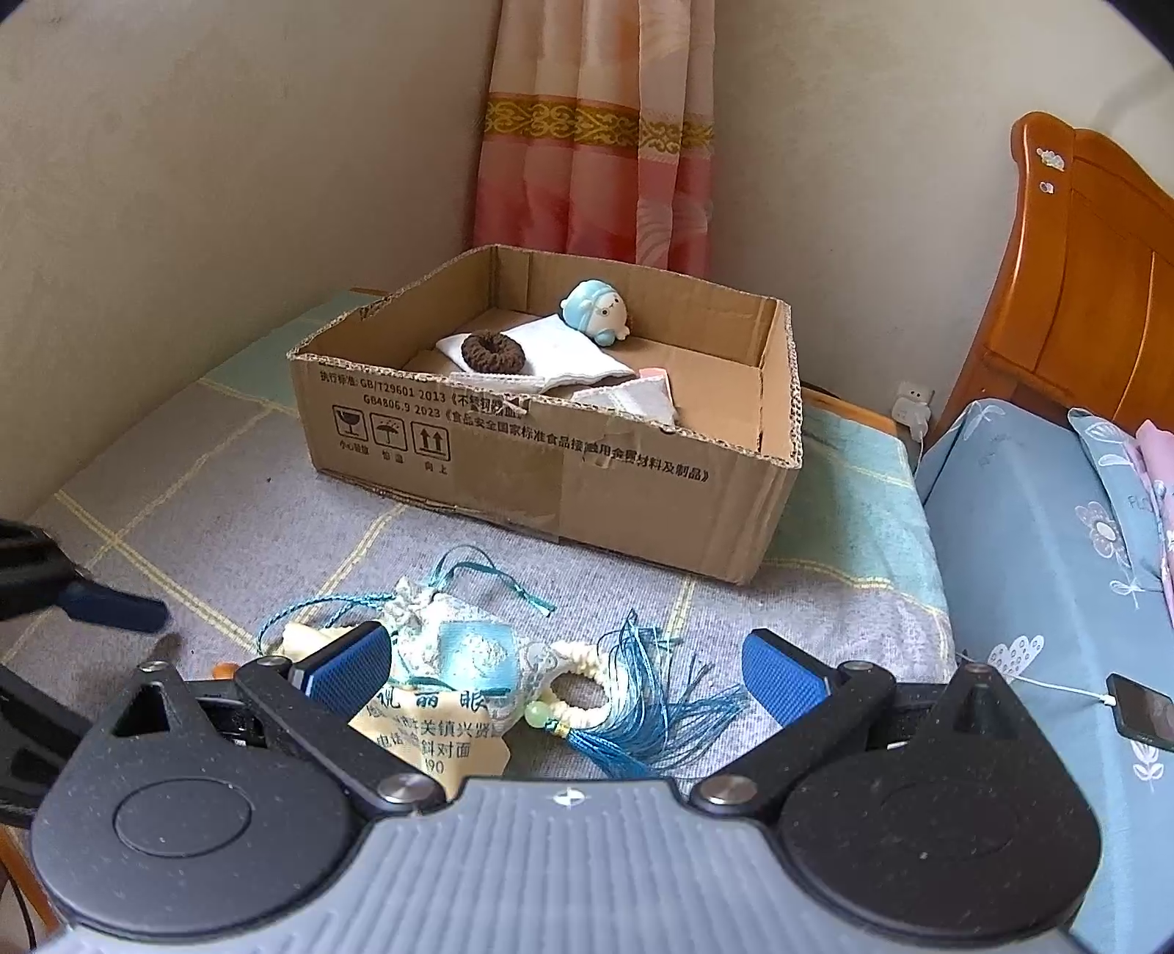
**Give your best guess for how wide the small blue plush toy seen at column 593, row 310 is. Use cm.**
5.6 cm

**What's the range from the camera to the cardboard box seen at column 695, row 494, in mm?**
230 mm

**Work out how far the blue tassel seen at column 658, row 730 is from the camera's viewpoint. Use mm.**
197 mm

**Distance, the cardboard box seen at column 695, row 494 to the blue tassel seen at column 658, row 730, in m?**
0.099 m

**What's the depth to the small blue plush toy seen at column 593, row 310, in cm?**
39.9 cm

